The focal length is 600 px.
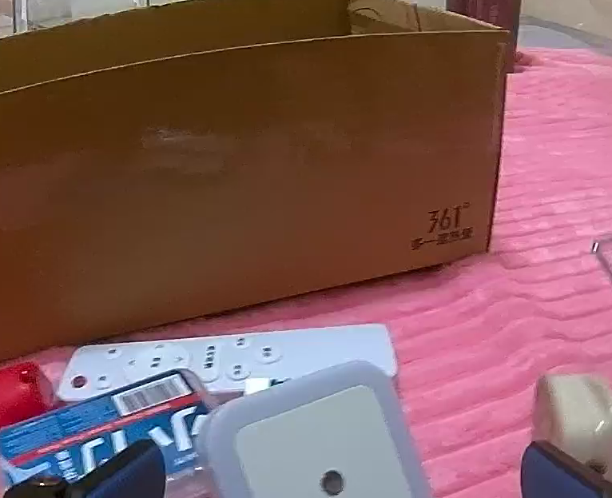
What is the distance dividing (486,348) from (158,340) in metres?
0.16

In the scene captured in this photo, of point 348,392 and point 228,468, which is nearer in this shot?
point 228,468

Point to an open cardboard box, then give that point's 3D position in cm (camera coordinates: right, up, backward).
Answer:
(168, 196), at (-6.0, 2.3, -25.5)

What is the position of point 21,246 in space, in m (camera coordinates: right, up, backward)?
(-0.126, 0.003, -0.243)

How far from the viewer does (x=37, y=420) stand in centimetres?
19.1

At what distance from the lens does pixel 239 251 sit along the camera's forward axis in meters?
0.28

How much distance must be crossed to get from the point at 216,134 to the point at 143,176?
0.04 metres

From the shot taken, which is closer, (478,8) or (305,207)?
(305,207)

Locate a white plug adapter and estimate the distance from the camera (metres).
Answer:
(580, 424), 0.169 metres

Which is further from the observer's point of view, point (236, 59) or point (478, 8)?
point (478, 8)

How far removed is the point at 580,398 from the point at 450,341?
0.10 m

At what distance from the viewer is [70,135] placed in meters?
0.23

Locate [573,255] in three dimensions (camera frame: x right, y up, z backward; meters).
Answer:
(0.168, -0.002, -0.350)

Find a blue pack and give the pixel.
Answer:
(97, 444)

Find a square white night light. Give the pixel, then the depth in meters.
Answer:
(324, 484), 0.162 meters

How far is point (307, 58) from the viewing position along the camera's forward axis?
24.3 cm

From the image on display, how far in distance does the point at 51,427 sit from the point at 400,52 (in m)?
0.21

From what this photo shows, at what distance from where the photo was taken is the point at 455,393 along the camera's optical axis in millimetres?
244

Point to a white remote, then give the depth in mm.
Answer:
[216, 360], 251 mm

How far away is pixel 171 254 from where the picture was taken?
0.886 feet

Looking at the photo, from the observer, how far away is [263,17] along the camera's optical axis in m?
0.43

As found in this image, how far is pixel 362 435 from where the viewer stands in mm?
174
